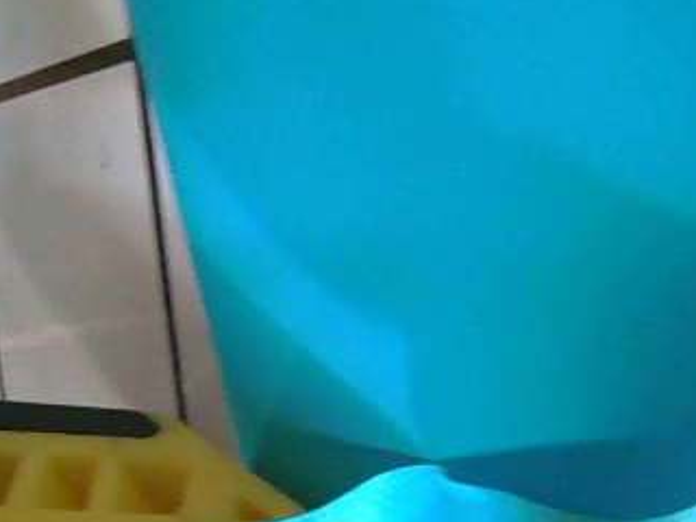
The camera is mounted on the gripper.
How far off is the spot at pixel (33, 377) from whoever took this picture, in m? 0.224
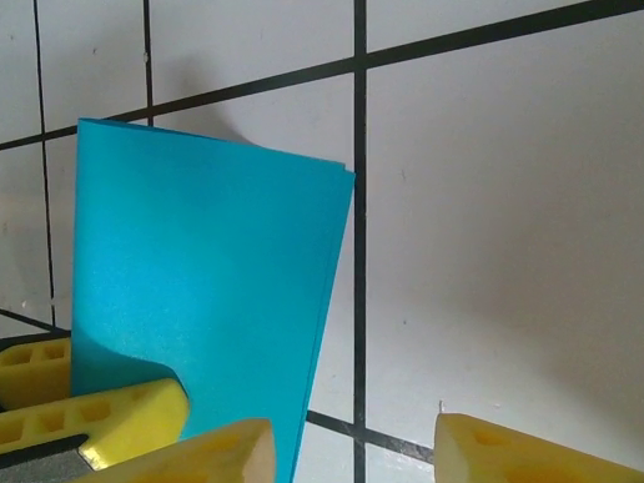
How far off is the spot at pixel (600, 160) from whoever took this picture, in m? 0.094
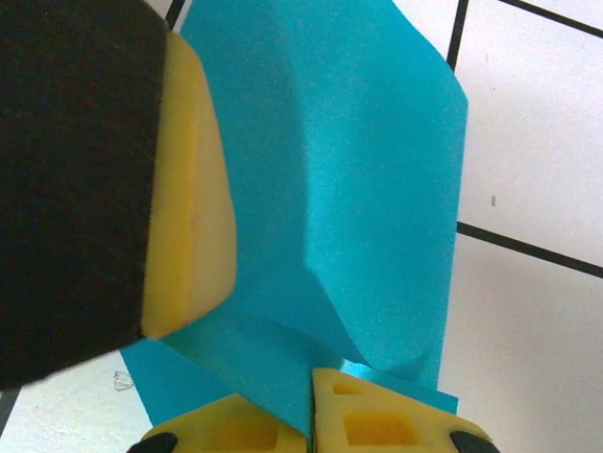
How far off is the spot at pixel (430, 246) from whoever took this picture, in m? 0.134
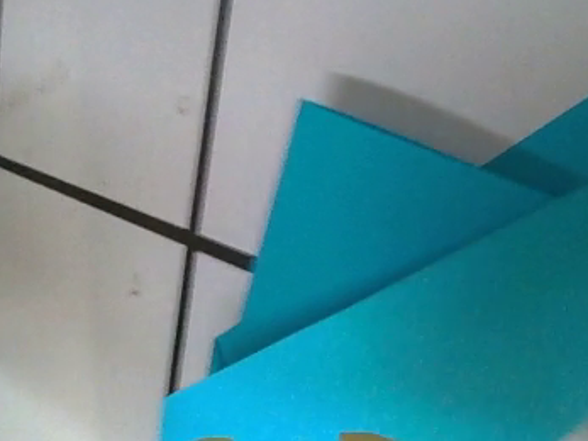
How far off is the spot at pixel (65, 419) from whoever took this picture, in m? 0.195
